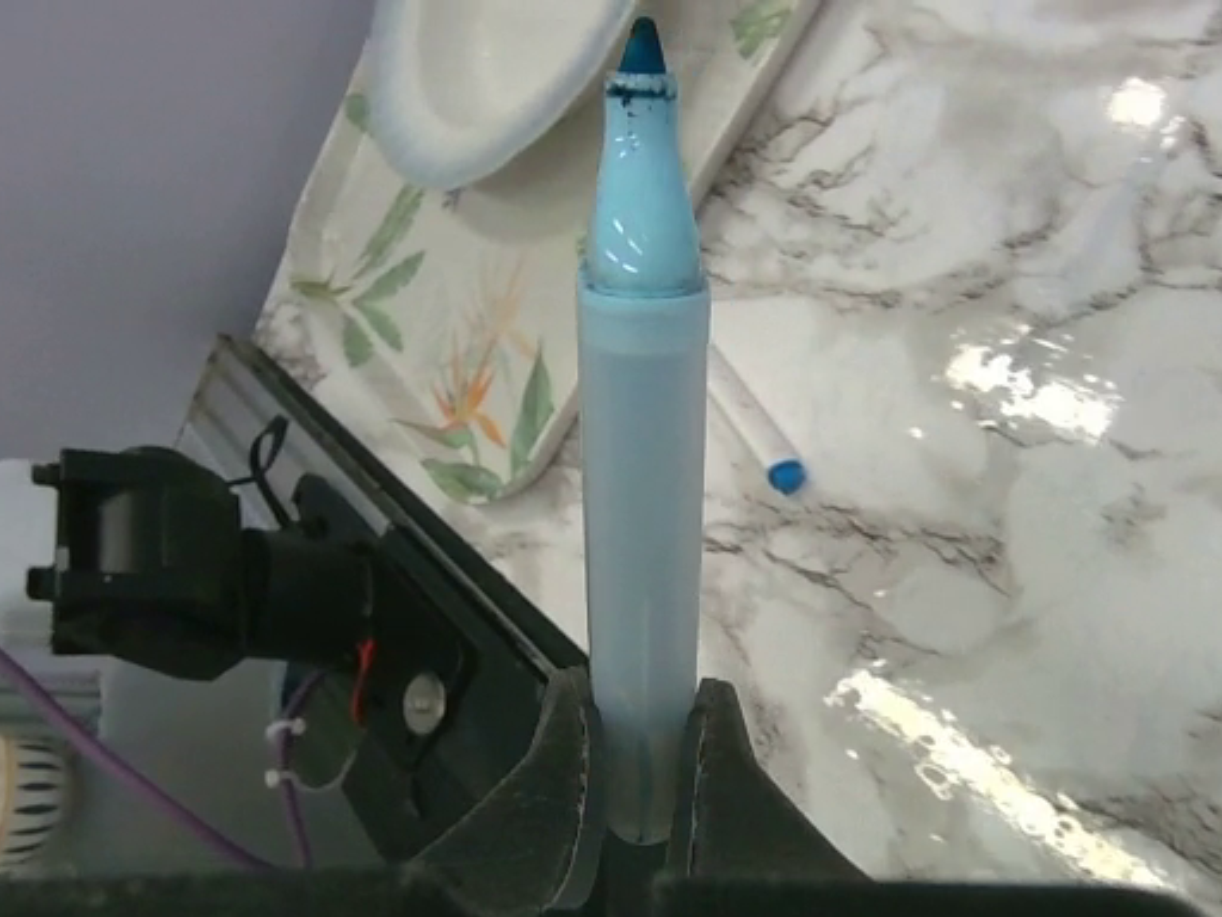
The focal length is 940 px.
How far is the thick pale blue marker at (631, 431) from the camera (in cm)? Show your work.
Physical size ≈ 1.3 cm
Opposite edges: (583, 431), (705, 431)
Apparent size = 705 − 583 = 122 px
Depth = focal length × physical size / apparent size = 940 × 1.3 / 122 = 10.0 cm
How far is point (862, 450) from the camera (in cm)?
31.3
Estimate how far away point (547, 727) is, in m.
0.118
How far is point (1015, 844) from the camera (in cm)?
26.3
